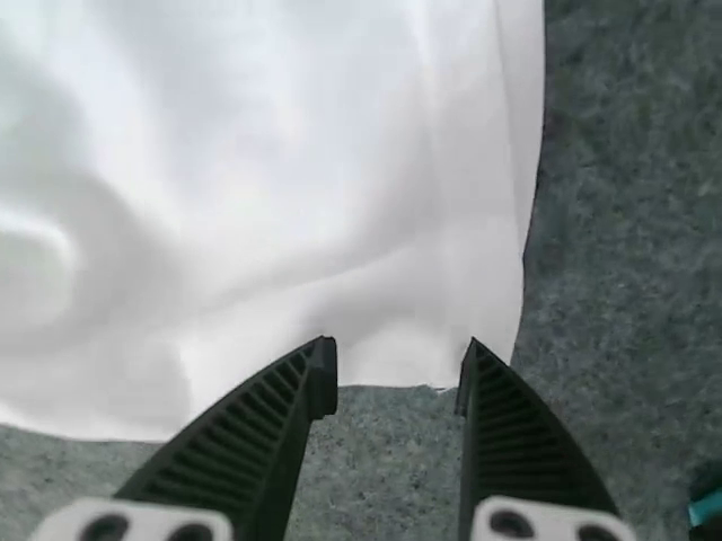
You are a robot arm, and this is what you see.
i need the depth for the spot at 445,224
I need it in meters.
0.137 m.
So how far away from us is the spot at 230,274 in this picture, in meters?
That's 0.144 m.
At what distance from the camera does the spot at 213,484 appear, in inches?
It's about 3.3 in away.
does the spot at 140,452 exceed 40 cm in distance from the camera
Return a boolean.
false
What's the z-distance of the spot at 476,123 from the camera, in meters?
0.126 m.
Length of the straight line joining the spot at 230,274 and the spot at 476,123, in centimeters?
About 7.8 cm, straight-line.
